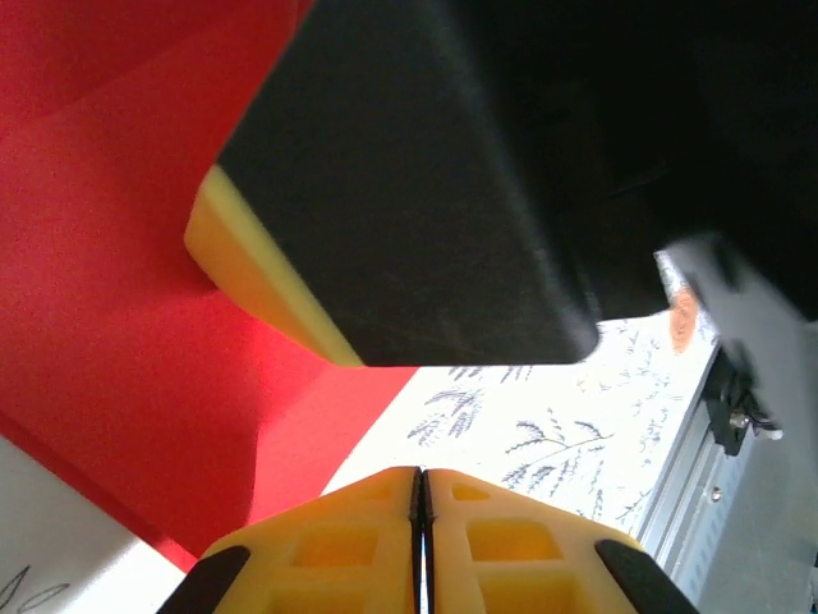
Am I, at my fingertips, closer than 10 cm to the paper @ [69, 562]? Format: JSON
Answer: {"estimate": true}
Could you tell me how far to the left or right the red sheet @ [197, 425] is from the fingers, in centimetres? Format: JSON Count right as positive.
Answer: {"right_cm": -4.5}
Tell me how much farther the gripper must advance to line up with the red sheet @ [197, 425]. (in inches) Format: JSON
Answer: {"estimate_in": 0.4}
